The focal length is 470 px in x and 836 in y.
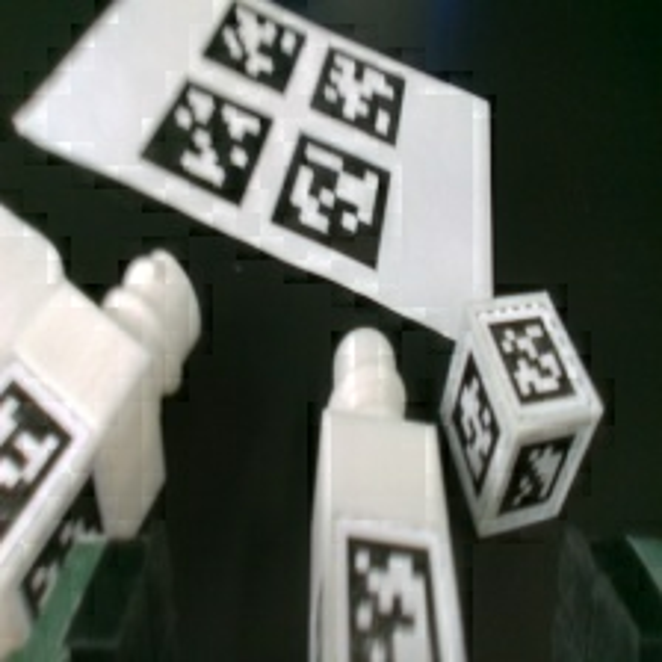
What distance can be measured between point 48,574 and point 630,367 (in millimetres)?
209

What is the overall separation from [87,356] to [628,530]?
17.0 cm

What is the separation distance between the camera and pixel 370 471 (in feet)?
0.380

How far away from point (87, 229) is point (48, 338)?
0.072m

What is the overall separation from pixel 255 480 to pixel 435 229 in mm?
114

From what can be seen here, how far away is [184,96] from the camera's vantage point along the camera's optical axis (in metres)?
0.235

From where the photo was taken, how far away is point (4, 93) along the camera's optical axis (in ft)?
0.701

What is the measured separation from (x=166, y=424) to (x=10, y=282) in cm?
5.0

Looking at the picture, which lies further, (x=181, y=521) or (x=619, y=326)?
(x=619, y=326)

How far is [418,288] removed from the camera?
0.197m

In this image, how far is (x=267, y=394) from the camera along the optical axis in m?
0.161

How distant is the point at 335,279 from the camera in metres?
0.192

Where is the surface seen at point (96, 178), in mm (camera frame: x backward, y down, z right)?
(-197, -35, -101)

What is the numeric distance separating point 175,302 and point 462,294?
118 millimetres

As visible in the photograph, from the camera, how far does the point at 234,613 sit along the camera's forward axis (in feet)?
0.416

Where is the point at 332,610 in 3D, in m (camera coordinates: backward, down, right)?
(-0.099, 0.034, -0.001)

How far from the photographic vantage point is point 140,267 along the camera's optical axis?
14.2 centimetres

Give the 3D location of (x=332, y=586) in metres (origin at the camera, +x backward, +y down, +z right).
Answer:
(-0.101, 0.032, -0.001)

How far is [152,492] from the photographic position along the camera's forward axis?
0.136 meters

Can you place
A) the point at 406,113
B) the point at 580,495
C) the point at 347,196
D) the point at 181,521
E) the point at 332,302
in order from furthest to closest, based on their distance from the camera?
the point at 406,113
the point at 347,196
the point at 332,302
the point at 580,495
the point at 181,521

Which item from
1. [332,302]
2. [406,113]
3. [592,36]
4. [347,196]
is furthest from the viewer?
[592,36]

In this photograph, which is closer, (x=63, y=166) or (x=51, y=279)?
(x=51, y=279)

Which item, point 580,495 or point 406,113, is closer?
point 580,495
